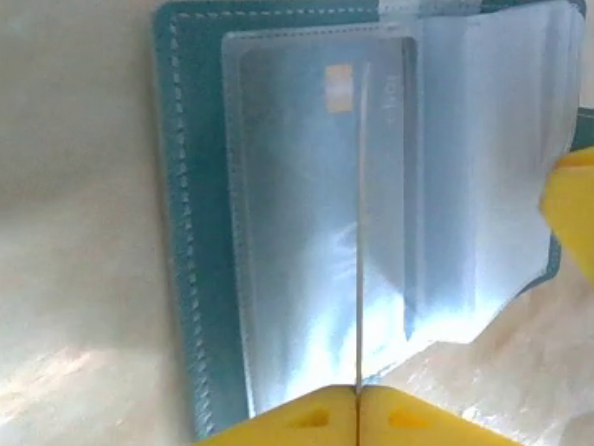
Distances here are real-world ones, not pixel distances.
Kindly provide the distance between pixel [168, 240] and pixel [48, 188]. 2.7cm
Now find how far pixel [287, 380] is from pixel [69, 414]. 4.9cm
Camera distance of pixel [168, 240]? 13.8cm
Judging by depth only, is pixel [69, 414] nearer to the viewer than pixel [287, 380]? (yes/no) yes
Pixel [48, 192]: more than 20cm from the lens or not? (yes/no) no
